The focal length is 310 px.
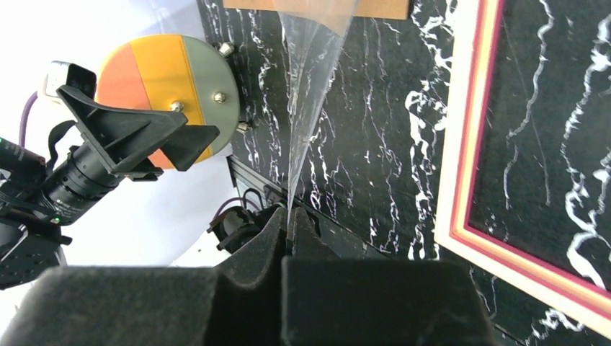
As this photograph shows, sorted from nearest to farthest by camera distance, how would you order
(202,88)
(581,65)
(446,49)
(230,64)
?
(581,65) < (446,49) < (202,88) < (230,64)

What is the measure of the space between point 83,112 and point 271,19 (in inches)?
10.89

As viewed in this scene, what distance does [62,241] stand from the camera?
1.186 feet

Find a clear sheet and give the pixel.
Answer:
(310, 108)

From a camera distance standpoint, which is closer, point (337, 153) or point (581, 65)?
point (581, 65)

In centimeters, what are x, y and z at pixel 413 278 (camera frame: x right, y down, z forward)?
(1.1, 1.1, 3.3)

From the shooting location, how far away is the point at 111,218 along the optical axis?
73.3 centimetres

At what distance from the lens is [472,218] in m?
0.282

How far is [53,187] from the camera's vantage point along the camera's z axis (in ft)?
1.120

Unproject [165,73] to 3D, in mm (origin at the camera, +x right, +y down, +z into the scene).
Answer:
(-233, -171, 515)

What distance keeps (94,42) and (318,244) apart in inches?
28.88

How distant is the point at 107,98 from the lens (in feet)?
1.594

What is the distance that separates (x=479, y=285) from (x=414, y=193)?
4.24 inches

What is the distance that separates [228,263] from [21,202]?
37.9 centimetres

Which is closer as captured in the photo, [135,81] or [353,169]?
[353,169]

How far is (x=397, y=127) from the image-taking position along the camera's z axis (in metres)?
0.322

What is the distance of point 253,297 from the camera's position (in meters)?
0.046

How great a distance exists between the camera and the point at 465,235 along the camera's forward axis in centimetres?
28.4
